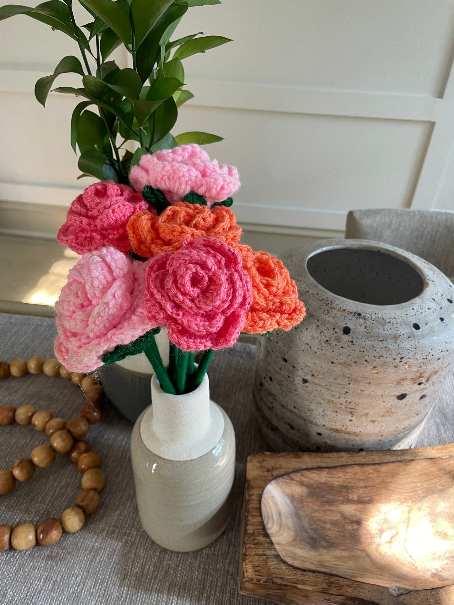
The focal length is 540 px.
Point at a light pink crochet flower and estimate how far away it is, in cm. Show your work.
Pixel: (99, 308)
Edges: (71, 370), (123, 254)
Size in pixels = √((123 - 71)² + (370 - 254)²) = 127 px
True size ≈ 9.2 cm
Depth = focal length · true size / size in pixels = 540 · 9.2 / 127 = 39.1 cm
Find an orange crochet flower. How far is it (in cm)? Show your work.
Pixel: (180, 227)
Edges: (129, 234), (235, 219)
Size in pixels = √((235 - 129)² + (234 - 219)²) = 107 px
True size ≈ 8.3 cm
Depth = focal length · true size / size in pixels = 540 · 8.3 / 107 = 41.9 cm
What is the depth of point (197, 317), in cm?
37.0
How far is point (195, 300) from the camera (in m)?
0.366
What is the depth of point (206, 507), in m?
0.558
